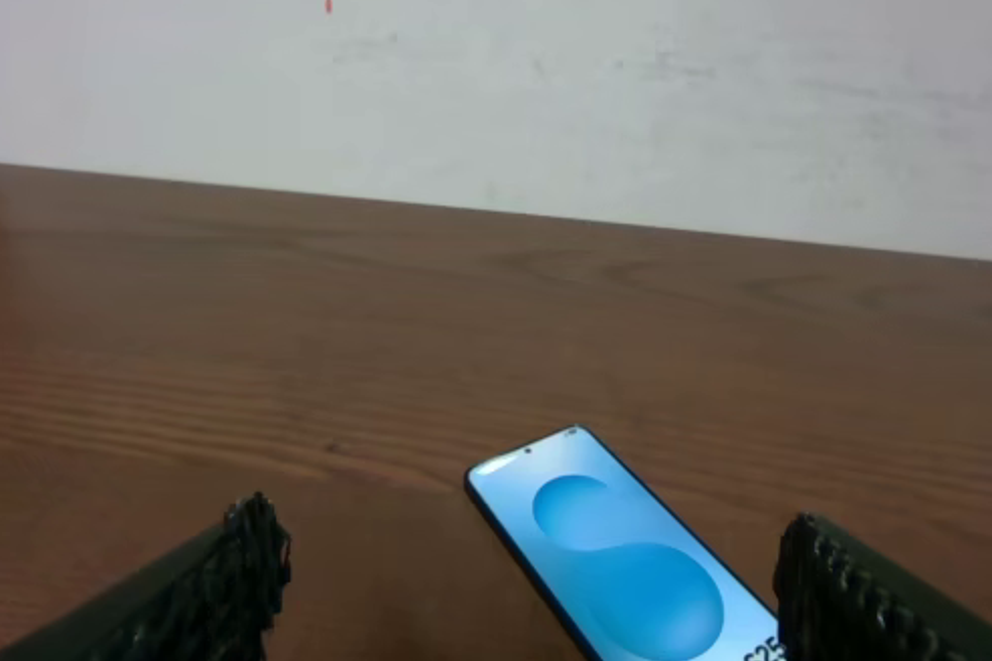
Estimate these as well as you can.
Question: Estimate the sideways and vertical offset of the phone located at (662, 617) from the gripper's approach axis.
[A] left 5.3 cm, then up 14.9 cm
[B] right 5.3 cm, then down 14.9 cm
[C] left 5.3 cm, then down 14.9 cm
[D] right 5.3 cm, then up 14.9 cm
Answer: B

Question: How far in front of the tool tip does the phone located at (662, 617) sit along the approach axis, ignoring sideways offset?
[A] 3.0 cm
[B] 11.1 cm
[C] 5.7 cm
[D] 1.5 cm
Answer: B

